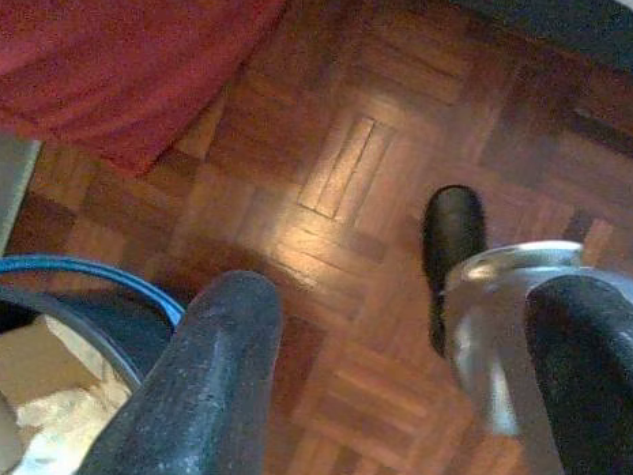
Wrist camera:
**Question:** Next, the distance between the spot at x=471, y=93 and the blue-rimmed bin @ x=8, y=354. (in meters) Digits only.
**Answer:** 0.581

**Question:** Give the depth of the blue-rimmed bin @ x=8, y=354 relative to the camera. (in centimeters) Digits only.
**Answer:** 59.0

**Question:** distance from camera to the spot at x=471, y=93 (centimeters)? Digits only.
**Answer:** 62.6

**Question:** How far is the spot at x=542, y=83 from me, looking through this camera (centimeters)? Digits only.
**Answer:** 61.3

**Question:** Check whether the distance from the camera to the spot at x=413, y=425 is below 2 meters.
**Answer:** Yes.

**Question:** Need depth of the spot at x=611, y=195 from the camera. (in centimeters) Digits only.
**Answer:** 60.7

